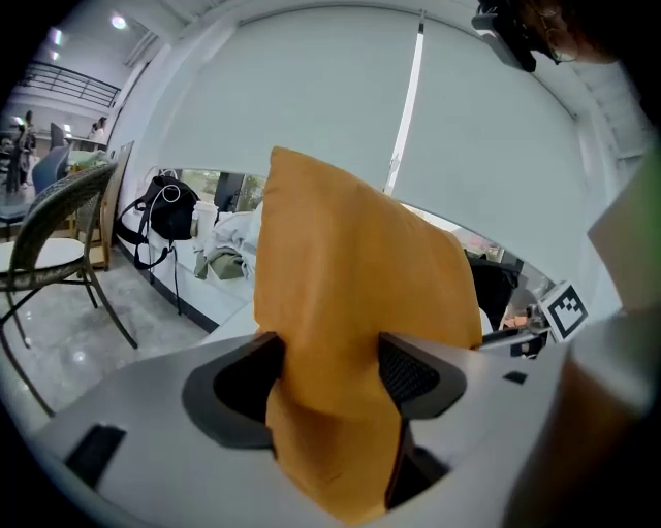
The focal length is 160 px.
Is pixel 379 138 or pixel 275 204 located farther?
pixel 379 138

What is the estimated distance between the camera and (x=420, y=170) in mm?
515

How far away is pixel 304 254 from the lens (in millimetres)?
88

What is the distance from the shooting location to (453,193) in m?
0.506

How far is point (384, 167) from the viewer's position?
0.536 metres

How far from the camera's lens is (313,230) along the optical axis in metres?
0.089

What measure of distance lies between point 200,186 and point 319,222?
1.175 meters

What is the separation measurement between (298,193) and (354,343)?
3.85 inches

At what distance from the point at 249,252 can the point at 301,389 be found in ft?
1.282

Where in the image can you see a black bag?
[166,211]

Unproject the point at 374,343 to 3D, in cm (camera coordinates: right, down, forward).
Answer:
(2.7, 5.1, 8.8)

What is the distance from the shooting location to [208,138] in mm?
622

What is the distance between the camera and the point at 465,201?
503 mm

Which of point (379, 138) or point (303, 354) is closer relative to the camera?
point (303, 354)

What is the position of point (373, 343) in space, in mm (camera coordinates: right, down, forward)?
(26, 51, 87)

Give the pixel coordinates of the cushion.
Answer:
(351, 277)

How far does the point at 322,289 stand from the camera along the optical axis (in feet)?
0.267

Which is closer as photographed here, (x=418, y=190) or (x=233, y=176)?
(x=418, y=190)

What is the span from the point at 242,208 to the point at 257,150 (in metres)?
0.388
